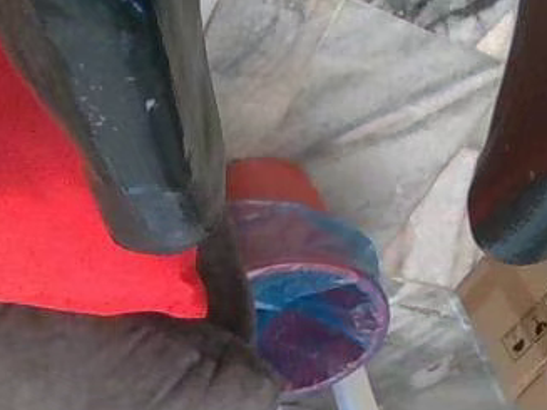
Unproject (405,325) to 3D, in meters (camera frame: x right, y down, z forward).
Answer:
(0.260, 0.238, 1.278)

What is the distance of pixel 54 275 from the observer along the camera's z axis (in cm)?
35.4

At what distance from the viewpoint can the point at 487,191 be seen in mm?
99

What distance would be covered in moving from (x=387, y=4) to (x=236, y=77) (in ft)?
0.702

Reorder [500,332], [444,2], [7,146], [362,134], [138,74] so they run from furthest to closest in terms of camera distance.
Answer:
[500,332] > [362,134] > [444,2] > [7,146] > [138,74]

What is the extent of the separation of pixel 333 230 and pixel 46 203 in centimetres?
50.2

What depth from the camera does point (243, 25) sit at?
837 millimetres

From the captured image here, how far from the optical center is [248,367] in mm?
439

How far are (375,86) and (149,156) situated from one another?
34.57 inches

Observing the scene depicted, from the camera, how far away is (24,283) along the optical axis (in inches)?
13.84

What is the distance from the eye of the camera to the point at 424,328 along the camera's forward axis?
4.252ft

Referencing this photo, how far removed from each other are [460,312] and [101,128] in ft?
4.246

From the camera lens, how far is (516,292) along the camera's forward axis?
1.089 meters

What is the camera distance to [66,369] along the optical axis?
0.391 metres

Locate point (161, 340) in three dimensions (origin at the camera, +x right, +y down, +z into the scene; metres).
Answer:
(-0.071, 0.087, 0.417)

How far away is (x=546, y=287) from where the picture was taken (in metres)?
1.038

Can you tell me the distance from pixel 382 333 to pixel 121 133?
2.663 feet

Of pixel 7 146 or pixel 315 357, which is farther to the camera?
pixel 315 357

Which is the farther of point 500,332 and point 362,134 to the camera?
point 500,332

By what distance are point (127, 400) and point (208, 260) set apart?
0.465 ft

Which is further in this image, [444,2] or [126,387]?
[444,2]

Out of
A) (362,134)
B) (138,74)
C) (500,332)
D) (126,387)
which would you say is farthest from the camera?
(500,332)

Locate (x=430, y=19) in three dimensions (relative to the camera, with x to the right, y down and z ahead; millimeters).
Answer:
(205, -241, 866)
